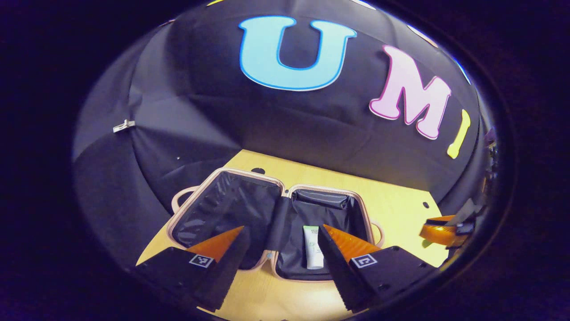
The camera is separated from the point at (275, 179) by 0.430 m.
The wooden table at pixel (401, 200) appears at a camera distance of 0.460 m.
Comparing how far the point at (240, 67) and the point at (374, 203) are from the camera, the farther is the point at (374, 203).
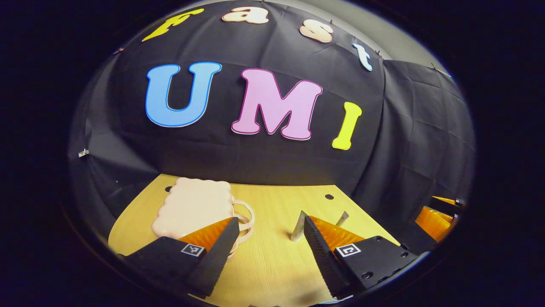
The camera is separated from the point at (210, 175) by 0.633 m.
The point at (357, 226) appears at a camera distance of 0.453 m.
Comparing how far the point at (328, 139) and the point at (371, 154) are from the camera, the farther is the point at (371, 154).
